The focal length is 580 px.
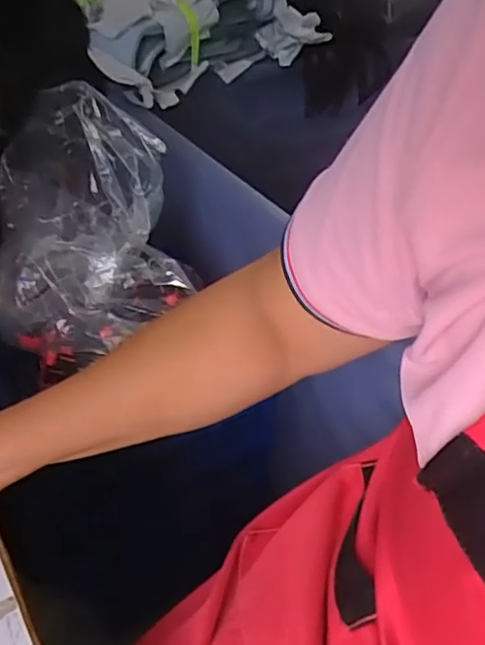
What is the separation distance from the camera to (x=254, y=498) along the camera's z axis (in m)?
0.778

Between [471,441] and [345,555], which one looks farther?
[345,555]

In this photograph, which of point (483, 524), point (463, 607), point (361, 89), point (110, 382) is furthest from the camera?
point (361, 89)

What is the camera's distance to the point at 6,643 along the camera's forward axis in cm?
33.0

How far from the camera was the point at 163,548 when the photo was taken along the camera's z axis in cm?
75.9

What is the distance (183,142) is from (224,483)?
1.600 feet

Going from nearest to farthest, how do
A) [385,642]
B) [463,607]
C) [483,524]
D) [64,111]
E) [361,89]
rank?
[483,524]
[463,607]
[385,642]
[64,111]
[361,89]

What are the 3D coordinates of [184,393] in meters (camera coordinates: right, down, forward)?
(-0.039, 0.048, 0.384)

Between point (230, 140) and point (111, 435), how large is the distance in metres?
0.982

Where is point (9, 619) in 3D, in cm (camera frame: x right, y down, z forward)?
(-14.6, 18.5, 34.1)

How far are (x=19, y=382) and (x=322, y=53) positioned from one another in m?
0.916

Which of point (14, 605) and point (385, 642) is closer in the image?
point (385, 642)

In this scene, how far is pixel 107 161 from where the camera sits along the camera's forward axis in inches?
30.33

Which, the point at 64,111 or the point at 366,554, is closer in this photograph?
the point at 366,554

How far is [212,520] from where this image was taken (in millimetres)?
769

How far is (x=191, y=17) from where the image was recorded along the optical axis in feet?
3.520

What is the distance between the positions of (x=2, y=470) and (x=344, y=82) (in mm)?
1216

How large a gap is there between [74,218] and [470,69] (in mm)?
698

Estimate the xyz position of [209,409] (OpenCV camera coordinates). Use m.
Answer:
(-0.023, 0.061, 0.398)

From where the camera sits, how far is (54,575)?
71.8 cm

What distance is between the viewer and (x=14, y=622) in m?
0.340

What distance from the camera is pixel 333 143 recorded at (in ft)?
4.577

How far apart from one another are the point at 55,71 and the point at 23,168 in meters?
0.300
